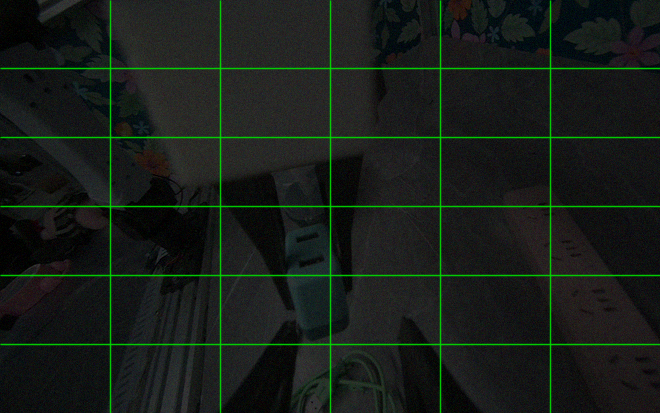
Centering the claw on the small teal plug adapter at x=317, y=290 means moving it 1.1 centimeters left and 0.7 centimeters up.
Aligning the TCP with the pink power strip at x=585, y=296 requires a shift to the right.
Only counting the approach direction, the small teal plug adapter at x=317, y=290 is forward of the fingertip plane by 1.4 centimeters.
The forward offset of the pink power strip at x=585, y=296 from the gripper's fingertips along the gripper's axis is 7.1 centimeters.
